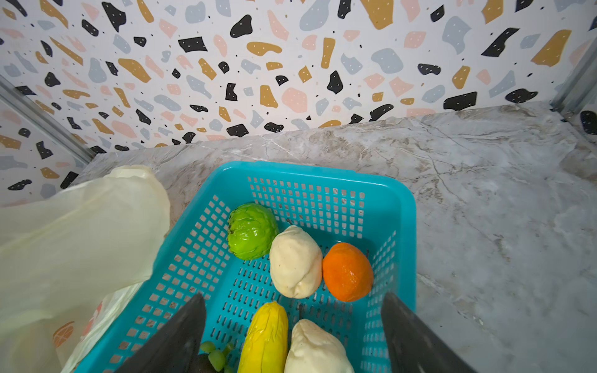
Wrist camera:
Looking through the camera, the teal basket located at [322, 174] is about 253 mm away.
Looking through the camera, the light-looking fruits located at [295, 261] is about 235 mm away.
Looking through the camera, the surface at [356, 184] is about 238 mm away.
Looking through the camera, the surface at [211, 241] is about 289 mm away.
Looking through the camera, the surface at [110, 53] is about 436 mm away.
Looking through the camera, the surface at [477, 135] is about 363 mm away.
